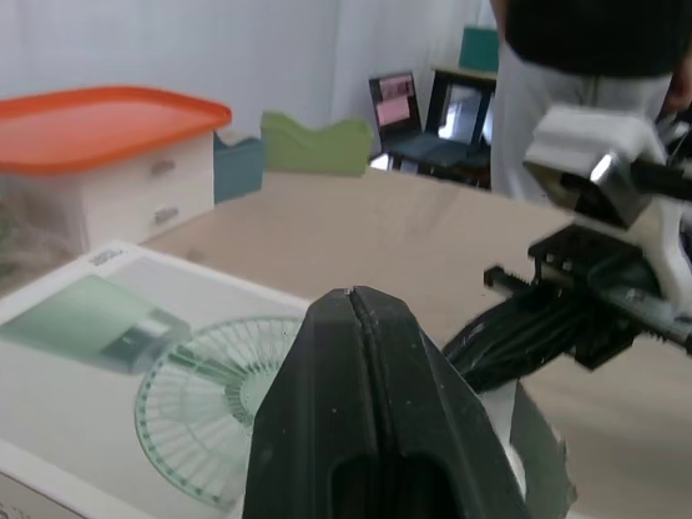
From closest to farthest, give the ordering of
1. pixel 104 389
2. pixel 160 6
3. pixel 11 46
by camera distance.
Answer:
pixel 104 389
pixel 11 46
pixel 160 6

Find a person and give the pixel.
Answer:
[600,38]

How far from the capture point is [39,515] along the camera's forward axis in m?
0.16

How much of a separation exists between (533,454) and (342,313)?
0.488ft

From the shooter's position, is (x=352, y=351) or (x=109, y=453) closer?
(x=352, y=351)

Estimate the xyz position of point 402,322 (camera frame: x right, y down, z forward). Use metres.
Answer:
(0.009, 0.010, 0.076)

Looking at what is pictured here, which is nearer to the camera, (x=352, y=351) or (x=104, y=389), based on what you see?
(x=352, y=351)

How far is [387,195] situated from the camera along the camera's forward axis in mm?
675

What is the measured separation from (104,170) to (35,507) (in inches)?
11.65

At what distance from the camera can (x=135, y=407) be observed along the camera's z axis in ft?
0.61

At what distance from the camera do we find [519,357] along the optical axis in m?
0.20

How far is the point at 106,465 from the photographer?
0.16 meters

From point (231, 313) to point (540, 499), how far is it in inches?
6.31

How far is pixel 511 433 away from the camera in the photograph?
0.19 meters

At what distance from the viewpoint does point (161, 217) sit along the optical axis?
0.47 meters

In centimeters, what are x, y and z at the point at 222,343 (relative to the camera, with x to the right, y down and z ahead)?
(-5.8, 4.0, 22.6)

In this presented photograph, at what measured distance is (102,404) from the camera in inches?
7.29

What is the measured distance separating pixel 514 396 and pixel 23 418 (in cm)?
19.5
